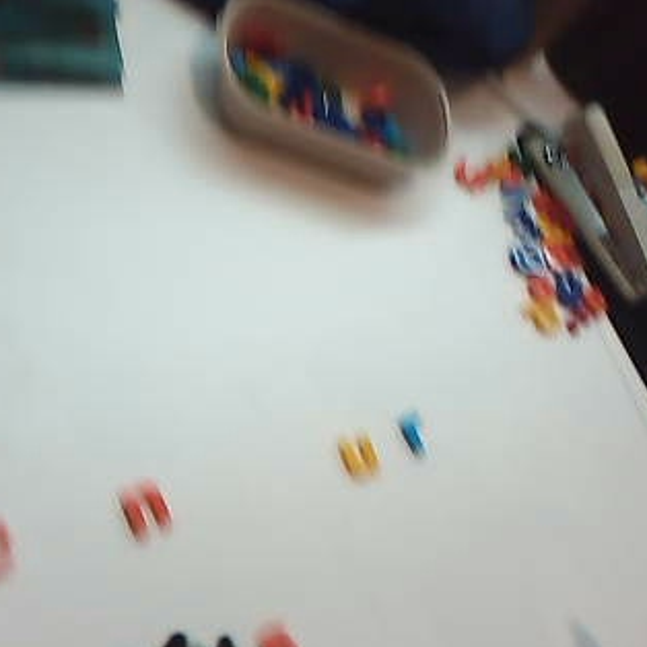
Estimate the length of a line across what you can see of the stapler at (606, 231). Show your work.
Real span: about 15.8 cm
Opposite edges: (563, 132), (637, 300)
Span in the image = sqrt((637 - 563)^2 + (300 - 132)^2) = 184 px
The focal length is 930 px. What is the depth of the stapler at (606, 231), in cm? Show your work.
Distance = focal length * real span / span in the image = 930 * 15.8 / 184 = 79.9 cm
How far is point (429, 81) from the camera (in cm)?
72.8
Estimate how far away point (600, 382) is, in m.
0.725
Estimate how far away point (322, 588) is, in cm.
54.0
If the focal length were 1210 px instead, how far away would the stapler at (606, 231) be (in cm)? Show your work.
Distance = focal length * real span / span in the image = 1210 * 15.8 / 184 = 103.9 cm
